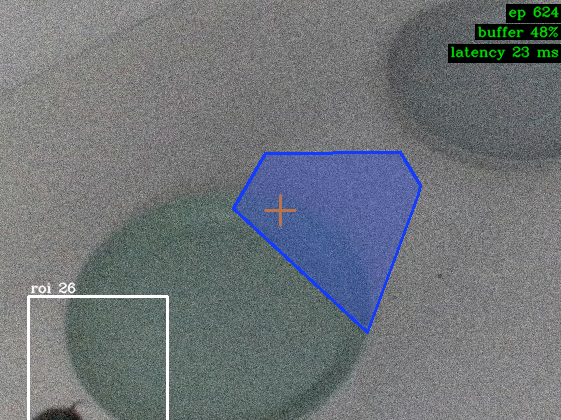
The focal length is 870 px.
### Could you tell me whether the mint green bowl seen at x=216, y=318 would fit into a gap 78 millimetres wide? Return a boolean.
False

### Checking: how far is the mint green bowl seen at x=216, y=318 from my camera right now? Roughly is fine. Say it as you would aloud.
Five hundred seventy millimetres.

